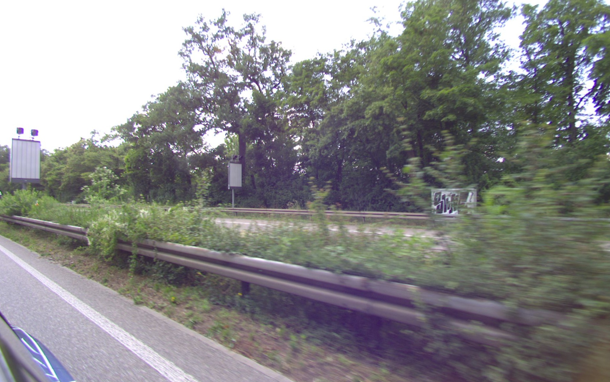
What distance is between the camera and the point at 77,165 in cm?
5730

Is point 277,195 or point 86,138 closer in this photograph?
point 277,195

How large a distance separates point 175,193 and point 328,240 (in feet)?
112

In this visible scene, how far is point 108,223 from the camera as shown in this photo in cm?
701

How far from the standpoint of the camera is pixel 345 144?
22059 mm

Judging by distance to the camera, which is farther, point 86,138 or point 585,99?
point 86,138

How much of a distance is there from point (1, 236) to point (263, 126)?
63.7 ft

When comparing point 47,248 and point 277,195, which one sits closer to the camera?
point 47,248

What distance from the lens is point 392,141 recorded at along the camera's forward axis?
2052 centimetres

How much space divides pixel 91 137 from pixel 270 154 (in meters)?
47.5

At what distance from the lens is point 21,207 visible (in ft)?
47.2

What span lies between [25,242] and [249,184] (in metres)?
21.9

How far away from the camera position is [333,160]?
75.0 feet

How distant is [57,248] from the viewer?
9.00m

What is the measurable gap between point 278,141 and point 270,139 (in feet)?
3.31

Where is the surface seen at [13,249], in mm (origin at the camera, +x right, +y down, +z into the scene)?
(-8373, 1628, 9341)

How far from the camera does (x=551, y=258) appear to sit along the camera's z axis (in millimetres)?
8308

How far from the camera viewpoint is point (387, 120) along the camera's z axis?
56.1 ft

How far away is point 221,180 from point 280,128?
9.87 metres

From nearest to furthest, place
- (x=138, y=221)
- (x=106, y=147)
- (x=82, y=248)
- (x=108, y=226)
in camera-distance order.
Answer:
(x=138, y=221) < (x=108, y=226) < (x=82, y=248) < (x=106, y=147)

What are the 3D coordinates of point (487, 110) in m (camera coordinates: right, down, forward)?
(9.17, -3.93, 16.51)

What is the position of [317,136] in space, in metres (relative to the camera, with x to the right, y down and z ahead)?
(0.80, -3.45, 21.50)

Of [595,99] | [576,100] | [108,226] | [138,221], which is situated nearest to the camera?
[138,221]
